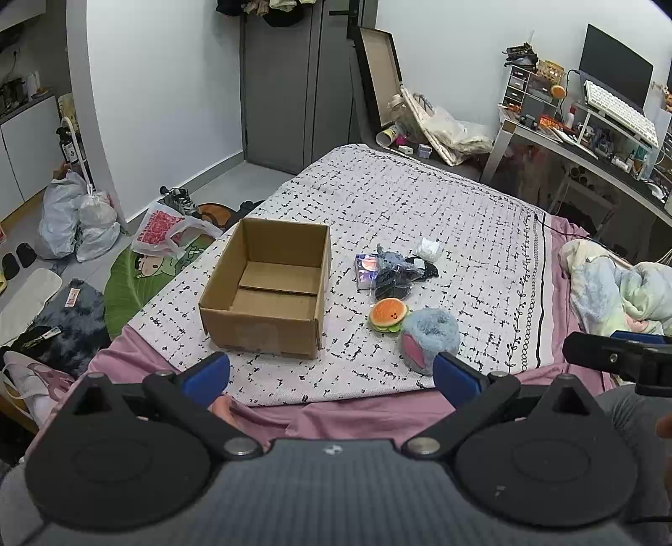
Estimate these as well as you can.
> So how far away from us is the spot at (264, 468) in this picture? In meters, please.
0.052
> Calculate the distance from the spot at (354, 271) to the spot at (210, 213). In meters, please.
1.111
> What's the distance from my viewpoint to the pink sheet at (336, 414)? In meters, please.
0.361
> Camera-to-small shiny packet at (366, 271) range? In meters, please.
0.537
